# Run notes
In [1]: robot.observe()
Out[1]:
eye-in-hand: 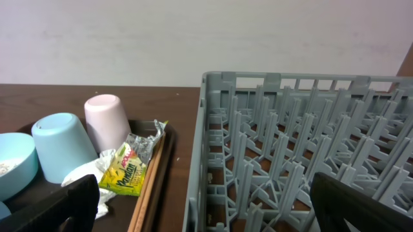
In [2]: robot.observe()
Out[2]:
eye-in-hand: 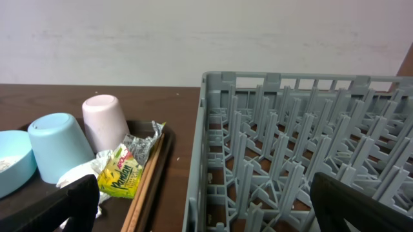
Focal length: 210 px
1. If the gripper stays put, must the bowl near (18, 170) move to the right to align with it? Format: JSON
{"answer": true}
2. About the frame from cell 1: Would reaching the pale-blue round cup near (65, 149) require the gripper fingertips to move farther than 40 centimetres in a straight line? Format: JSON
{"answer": false}
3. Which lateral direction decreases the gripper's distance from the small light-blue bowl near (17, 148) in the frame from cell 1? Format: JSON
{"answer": "left"}
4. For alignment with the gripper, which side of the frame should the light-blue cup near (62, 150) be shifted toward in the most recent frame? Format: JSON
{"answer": "right"}
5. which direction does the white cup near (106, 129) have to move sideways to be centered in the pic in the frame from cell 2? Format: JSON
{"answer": "right"}
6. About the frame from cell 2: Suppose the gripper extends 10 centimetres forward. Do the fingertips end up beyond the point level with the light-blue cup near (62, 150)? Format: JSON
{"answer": false}
